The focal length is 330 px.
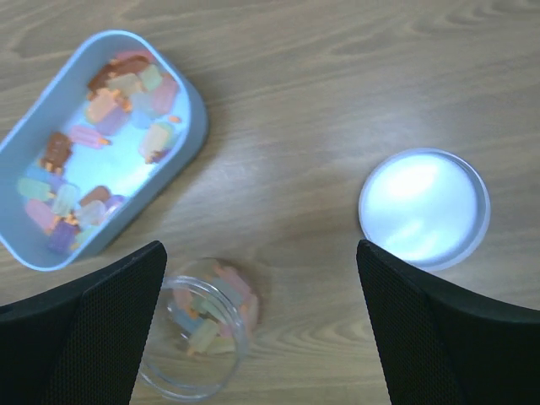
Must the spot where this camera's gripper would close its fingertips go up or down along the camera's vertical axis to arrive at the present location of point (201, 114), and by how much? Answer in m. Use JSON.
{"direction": "up", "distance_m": 0.085}

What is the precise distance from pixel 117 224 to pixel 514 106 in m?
0.300

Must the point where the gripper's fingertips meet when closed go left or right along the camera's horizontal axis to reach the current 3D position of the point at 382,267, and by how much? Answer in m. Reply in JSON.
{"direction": "right", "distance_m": 0.044}

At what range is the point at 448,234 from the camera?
0.781ft

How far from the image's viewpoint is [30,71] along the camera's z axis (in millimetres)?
287

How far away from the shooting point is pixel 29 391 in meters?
0.069

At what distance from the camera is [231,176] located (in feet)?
0.868

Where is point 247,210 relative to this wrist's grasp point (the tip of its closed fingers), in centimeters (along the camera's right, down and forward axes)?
(-1.4, -1.5, 11.6)

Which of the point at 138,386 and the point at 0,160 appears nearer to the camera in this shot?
the point at 0,160

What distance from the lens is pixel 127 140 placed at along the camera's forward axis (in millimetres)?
270

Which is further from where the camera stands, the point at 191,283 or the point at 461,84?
the point at 191,283

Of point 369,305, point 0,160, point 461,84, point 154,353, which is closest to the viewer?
point 369,305

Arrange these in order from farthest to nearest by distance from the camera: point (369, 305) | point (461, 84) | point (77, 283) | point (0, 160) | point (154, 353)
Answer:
point (154, 353), point (0, 160), point (461, 84), point (369, 305), point (77, 283)

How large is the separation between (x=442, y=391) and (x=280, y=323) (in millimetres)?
203

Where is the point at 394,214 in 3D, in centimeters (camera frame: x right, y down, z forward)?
(9.0, 0.8, 24.3)

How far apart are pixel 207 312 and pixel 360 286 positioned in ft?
0.407

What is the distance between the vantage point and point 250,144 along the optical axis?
0.852 ft

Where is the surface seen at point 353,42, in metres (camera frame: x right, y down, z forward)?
(0.059, -0.118, 0.241)

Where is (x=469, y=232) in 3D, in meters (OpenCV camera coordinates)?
(0.141, 0.020, 0.235)

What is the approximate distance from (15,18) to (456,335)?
0.388 metres

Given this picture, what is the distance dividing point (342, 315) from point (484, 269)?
4.31 inches

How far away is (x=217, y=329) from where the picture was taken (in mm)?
273

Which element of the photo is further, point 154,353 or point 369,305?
point 154,353

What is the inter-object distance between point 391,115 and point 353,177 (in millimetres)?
53

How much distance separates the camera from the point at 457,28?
0.749 ft

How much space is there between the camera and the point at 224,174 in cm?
26.5

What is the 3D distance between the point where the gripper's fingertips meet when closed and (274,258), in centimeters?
11.8
